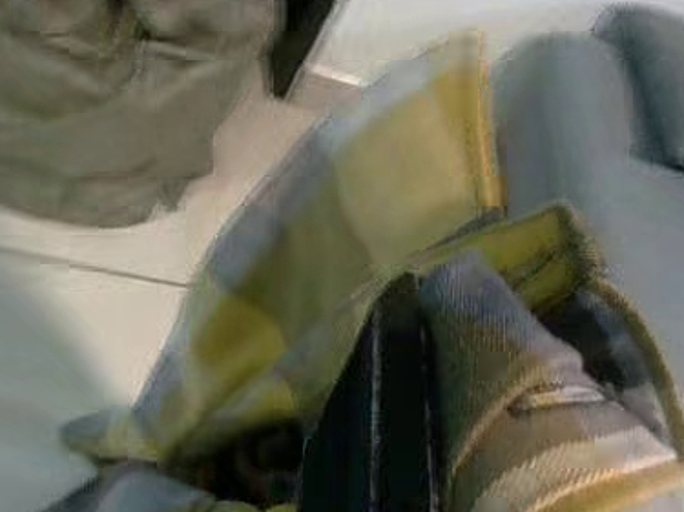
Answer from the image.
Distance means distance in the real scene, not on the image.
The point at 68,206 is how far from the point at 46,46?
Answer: about 23.6 centimeters
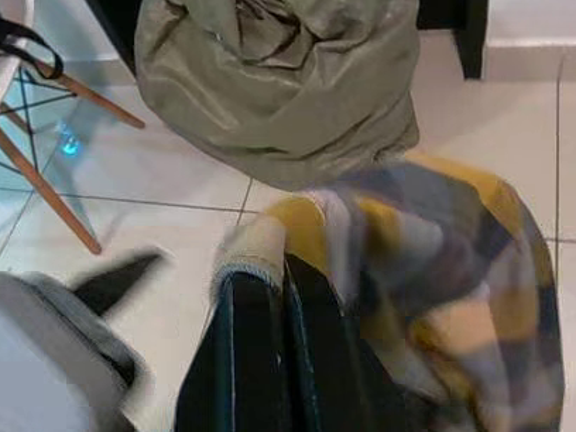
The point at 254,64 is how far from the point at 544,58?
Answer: about 54.0 centimeters
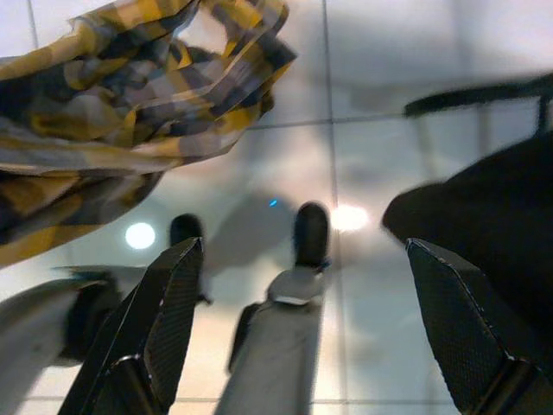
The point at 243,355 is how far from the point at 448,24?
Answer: about 62.8 centimeters
